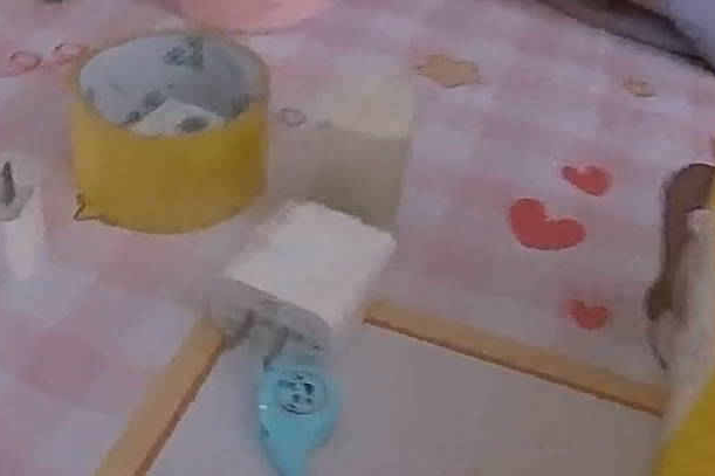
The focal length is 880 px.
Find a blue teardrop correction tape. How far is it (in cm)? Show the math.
Position in the image: (293, 413)
Endpoints: (255, 416), (337, 416)
Size in pixels = 337 - 255 = 82 px
Physical size ≈ 2.5 cm
Depth = focal length * physical size / size in pixels = 880 * 2.5 / 82 = 26.8 cm
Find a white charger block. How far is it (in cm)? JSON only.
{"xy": [316, 273], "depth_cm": 28.8}
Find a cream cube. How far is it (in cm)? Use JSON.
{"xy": [368, 123], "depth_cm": 30.9}
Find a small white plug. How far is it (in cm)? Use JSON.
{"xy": [0, 214], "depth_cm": 29.9}
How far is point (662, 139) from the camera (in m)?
0.419
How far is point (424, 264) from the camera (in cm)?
33.4
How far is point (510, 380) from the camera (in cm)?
29.4
